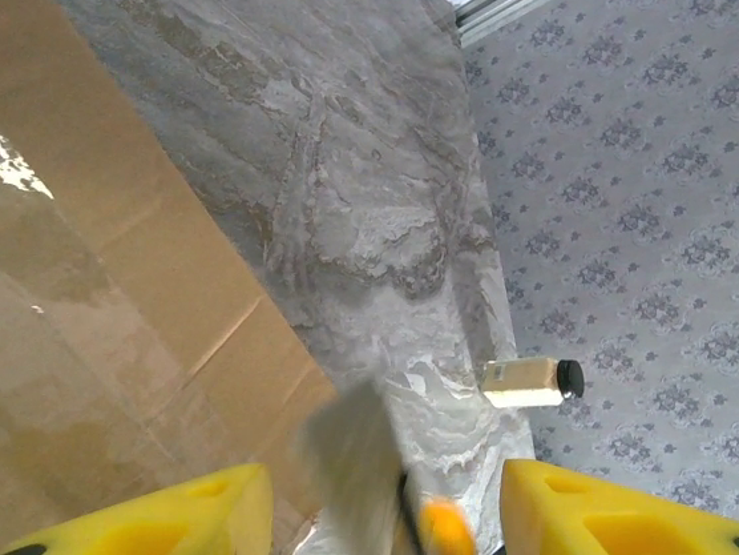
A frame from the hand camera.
> Camera-to-spot at [511, 15] range?
(a) 1646 mm
(b) 365 mm
(c) 172 mm
(d) 775 mm
d
> How much farther into the scene does the spot at [658, 461] lie than the spot at [112, 385]?
(a) 235 mm
(b) 504 mm
(c) 1080 mm
b
> Find out if the spot at [406, 53] is farther than 850 mm from the camera
(a) No
(b) Yes
a
> Let me know the depth of the spot at [140, 155].
(a) 62 mm
(b) 39 mm
(c) 101 mm
(d) 164 mm
d
> Along the viewing direction, how far away is the spot at [573, 438]?
(a) 368 mm
(b) 98 mm
(c) 190 mm
(d) 713 mm
d
> Where along the depth axis is the spot at [294, 467], counting from the camera?
(a) 130 mm
(b) 183 mm
b
